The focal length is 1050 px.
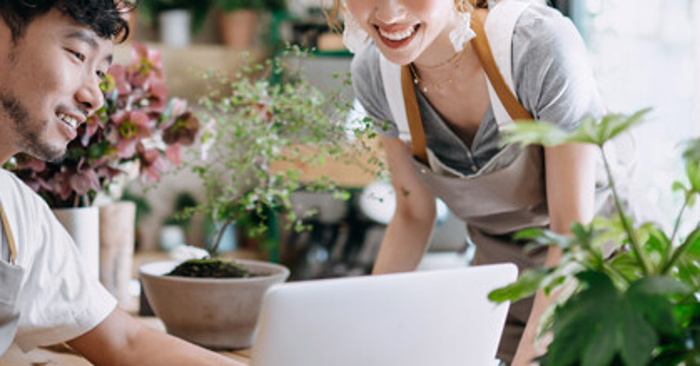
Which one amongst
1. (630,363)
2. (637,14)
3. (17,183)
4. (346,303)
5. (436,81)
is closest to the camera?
(630,363)

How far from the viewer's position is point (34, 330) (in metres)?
1.46

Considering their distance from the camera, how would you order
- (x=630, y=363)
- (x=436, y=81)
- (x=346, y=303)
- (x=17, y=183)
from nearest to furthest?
1. (x=630, y=363)
2. (x=346, y=303)
3. (x=17, y=183)
4. (x=436, y=81)

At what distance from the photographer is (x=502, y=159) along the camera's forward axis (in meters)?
1.79

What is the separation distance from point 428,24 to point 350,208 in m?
2.85

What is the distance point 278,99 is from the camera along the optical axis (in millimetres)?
1771

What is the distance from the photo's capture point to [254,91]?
1771mm

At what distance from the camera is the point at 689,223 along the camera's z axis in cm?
380

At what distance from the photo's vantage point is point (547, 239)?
3.17 ft

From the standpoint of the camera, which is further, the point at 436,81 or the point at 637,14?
the point at 637,14

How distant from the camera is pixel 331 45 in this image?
4.61 m

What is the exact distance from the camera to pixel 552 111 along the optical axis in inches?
66.4

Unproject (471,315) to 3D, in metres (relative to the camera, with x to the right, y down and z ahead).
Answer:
(0.13, 0.14, 1.13)

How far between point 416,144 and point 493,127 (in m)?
0.15

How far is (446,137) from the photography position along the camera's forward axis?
186 centimetres

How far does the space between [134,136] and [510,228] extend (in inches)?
27.6

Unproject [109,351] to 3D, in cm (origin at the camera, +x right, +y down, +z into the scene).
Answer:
(-34, 24, 148)

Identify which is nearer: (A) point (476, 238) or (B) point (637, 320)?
(B) point (637, 320)

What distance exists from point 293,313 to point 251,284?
70 centimetres

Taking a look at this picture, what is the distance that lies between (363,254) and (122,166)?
9.17ft

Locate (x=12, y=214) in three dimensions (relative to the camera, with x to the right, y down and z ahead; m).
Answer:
(-0.48, 0.05, 1.48)

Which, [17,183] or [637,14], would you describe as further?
[637,14]

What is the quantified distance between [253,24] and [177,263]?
3516mm
